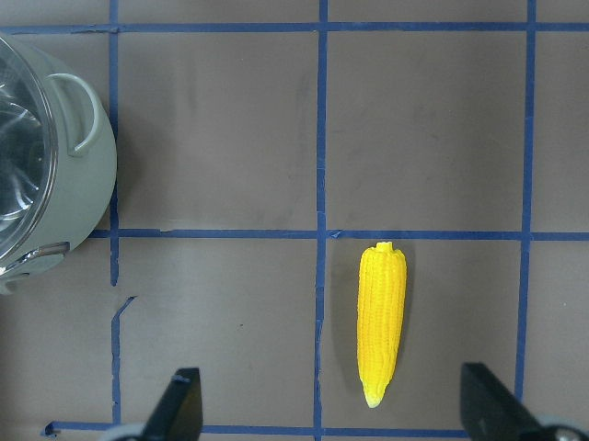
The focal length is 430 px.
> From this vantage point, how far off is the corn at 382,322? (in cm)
45.9
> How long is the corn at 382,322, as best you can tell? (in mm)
188
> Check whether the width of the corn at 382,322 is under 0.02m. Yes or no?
no
